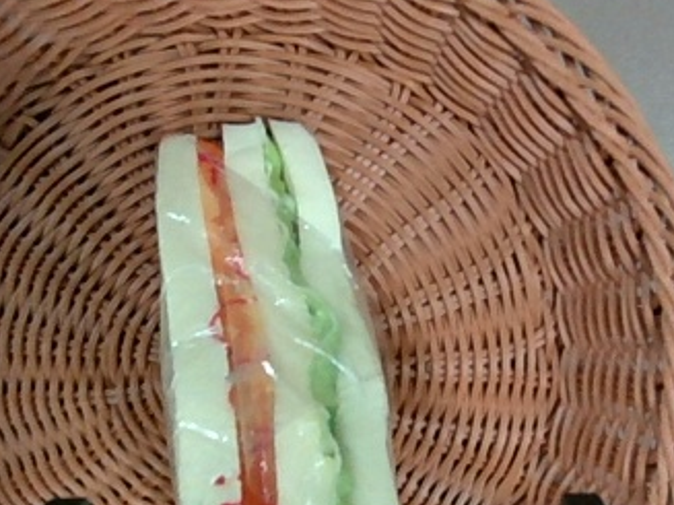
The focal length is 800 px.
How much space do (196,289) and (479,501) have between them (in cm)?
13.3

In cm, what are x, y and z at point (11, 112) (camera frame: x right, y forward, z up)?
(-10.5, 27.2, 4.6)

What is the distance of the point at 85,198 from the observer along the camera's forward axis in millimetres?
273

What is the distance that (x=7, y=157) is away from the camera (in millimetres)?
273

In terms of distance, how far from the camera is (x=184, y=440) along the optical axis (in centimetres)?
18.3

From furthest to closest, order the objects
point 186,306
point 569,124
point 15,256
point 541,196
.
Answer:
point 15,256 → point 541,196 → point 569,124 → point 186,306

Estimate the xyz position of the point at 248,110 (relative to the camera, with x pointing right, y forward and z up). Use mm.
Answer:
(-28, 265, 46)

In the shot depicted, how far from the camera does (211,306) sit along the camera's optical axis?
0.202 metres

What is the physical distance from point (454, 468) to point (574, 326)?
0.064 metres

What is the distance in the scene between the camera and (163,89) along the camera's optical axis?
0.266 m

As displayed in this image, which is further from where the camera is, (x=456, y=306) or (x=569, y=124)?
(x=456, y=306)

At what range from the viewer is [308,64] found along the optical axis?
26.3cm

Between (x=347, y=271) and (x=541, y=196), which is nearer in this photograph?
(x=347, y=271)

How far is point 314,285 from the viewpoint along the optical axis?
8.23 inches

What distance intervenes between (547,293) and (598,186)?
51 mm

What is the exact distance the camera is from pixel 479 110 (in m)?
0.253

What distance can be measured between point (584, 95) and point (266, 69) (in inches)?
4.11

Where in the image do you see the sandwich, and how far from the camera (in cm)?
(275,398), 18.4 cm

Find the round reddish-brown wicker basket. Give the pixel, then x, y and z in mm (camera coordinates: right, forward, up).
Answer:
(565,275), at (76, 259, -7)
